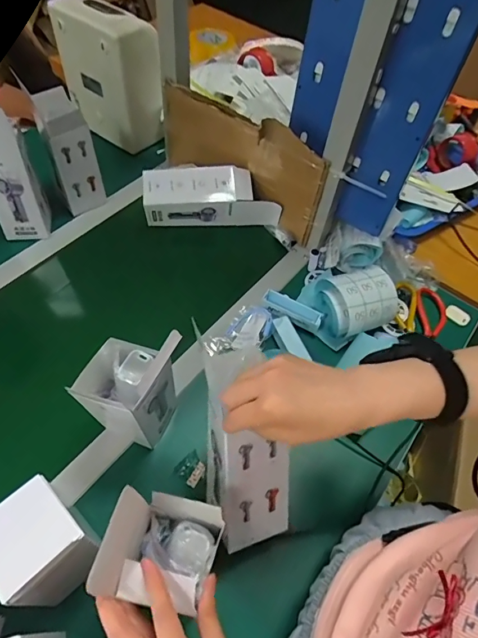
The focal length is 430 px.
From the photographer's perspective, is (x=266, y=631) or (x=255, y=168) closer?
(x=266, y=631)

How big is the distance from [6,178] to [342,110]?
20.32 inches

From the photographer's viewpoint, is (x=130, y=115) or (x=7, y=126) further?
(x=130, y=115)

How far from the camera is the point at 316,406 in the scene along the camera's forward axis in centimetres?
31.1

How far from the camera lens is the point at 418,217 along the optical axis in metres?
0.792

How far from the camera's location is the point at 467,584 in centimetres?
21.7

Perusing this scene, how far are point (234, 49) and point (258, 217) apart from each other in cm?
51.7

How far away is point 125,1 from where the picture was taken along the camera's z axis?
6.813 ft

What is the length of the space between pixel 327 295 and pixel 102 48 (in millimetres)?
587

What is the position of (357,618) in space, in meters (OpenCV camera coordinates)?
(0.086, 0.216, 0.310)

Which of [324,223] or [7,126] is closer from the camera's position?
[7,126]

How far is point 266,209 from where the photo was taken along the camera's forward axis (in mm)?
772

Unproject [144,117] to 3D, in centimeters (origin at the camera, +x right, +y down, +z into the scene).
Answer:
(-19.5, -41.5, 87.5)

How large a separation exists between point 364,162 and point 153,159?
0.491 m

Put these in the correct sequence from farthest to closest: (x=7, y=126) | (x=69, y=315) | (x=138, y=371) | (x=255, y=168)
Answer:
1. (x=69, y=315)
2. (x=255, y=168)
3. (x=7, y=126)
4. (x=138, y=371)

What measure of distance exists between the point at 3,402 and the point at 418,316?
741mm

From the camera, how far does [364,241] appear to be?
0.745 m

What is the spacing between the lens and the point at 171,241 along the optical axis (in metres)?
0.829

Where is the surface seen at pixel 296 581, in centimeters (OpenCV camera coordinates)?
(6.6, 30.5, 49.7)

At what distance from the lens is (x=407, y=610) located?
0.281m

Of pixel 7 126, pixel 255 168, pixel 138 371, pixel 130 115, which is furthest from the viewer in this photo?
pixel 130 115

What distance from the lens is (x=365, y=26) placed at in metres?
0.508

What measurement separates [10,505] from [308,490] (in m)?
0.396
